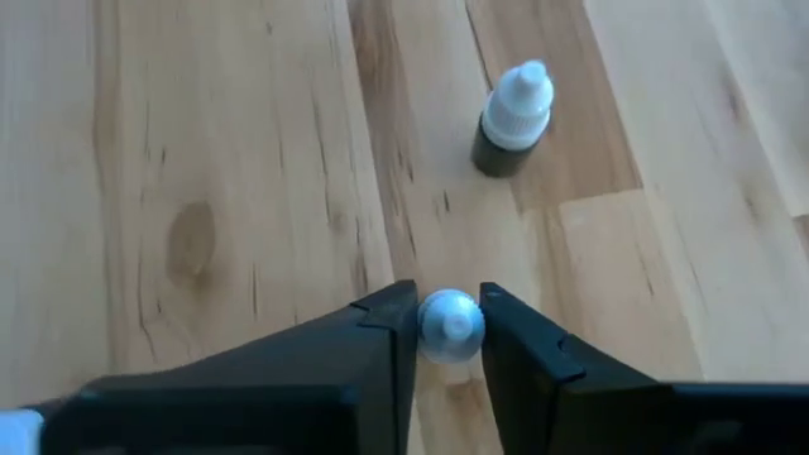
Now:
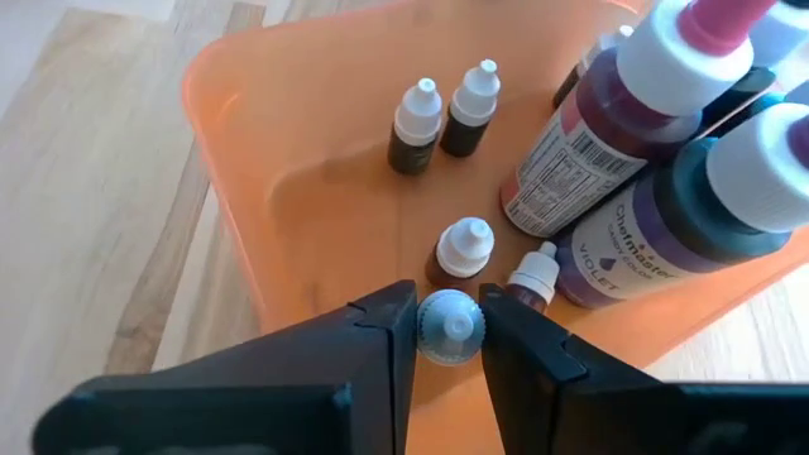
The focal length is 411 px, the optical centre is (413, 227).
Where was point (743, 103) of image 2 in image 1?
out of view
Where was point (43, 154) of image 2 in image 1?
out of view
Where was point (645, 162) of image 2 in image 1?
out of view
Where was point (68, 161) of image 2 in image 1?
out of view
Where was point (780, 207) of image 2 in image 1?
out of view
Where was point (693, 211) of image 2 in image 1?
out of view
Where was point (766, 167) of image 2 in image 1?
out of view
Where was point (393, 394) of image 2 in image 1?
on the gripper
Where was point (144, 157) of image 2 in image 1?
out of view
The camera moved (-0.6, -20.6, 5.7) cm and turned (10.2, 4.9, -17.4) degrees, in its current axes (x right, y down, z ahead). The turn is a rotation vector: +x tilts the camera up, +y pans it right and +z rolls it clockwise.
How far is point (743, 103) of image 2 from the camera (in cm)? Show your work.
Same point in image 1: out of view, so can't triangulate
Estimated depth: about 10.8 cm
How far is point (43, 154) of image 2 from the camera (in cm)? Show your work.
Same point in image 1: out of view, so can't triangulate
Estimated depth: about 15.2 cm
